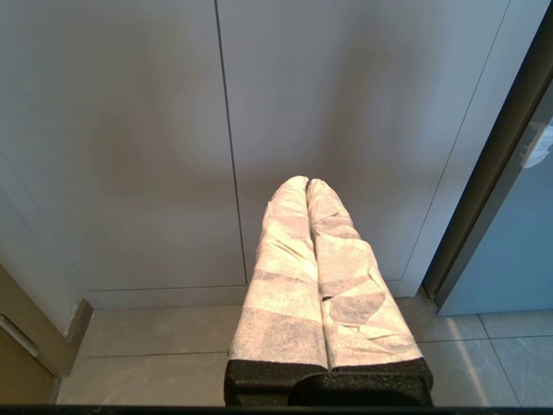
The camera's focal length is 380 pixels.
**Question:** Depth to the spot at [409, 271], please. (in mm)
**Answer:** Somewhere near 1109mm.

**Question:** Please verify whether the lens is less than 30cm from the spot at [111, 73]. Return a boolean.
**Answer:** false

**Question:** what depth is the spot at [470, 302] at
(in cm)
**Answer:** Depth: 110.0cm.

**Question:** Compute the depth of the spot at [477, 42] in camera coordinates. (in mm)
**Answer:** Roughly 649mm.

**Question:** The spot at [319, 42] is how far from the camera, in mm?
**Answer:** It's about 630mm away.

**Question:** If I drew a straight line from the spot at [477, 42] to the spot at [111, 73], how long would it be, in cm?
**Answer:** Straight line: 61.8cm.

